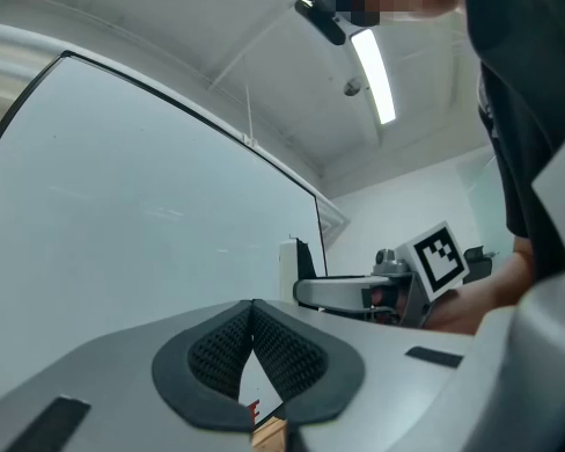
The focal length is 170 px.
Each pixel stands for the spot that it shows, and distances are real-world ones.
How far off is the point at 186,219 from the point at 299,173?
8.816ft

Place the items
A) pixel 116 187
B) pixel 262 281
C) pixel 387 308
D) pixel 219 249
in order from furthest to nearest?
pixel 262 281 → pixel 219 249 → pixel 116 187 → pixel 387 308

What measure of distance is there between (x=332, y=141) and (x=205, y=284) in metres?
3.23

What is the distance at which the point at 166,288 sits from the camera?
0.868ft

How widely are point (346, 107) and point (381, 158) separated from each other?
1142mm

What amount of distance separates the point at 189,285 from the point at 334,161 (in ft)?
11.88

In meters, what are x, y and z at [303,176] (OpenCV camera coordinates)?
(0.382, -0.851, 2.986)

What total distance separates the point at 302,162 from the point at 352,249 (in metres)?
1.74

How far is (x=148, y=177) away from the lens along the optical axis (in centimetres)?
27.5

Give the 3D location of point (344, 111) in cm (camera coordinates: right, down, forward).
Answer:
(98.6, -170.5, 234.7)

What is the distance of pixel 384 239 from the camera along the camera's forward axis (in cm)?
259.3

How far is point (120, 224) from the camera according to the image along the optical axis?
0.22 metres

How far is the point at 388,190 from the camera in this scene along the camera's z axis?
2.73m

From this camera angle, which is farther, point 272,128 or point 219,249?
point 272,128

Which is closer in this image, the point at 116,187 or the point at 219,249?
the point at 116,187

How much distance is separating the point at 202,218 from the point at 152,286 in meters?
0.18

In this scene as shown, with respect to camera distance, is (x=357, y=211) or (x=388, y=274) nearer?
(x=388, y=274)

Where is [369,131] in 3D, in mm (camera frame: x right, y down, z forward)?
(1499, -1546, 2621)

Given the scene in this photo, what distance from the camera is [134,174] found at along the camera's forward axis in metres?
0.25

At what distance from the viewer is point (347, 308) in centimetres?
16.8

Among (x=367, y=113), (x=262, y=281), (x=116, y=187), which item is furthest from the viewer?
(x=367, y=113)

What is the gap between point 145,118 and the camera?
0.912 feet

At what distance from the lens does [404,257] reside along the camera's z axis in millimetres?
174
